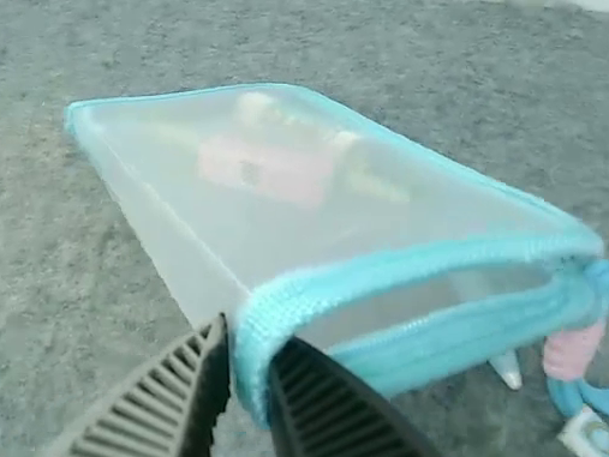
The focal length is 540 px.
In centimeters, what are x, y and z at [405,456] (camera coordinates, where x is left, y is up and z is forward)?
(-1.5, -3.5, 8.3)

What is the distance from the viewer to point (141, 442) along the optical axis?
0.086 metres

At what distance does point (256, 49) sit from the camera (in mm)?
318

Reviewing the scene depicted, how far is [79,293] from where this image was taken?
0.216 meters

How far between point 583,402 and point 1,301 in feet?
0.732

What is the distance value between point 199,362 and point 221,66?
0.768 feet

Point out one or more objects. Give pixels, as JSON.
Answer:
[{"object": "pouch", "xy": [306, 228]}]

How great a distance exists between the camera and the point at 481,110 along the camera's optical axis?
29.2 cm

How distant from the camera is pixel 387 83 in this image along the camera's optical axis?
11.97 inches

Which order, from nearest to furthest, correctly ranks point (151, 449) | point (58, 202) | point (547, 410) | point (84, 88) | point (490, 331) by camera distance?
point (151, 449), point (490, 331), point (547, 410), point (58, 202), point (84, 88)

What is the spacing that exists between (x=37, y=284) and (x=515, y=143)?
0.232m

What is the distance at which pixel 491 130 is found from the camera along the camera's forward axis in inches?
11.10

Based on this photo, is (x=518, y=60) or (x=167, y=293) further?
(x=518, y=60)

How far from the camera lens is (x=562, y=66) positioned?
32.2 cm

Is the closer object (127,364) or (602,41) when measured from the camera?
(127,364)

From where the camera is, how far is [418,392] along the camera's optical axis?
195 millimetres

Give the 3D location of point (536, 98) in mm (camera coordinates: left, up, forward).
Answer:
(-127, 71, 303)
